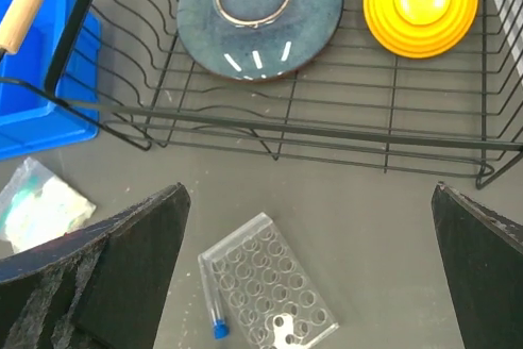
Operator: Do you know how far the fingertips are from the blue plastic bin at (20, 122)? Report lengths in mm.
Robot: 447 mm
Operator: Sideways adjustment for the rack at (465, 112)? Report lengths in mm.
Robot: 168 mm right
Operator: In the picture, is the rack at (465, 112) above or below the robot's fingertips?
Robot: above
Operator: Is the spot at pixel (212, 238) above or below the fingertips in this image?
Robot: below
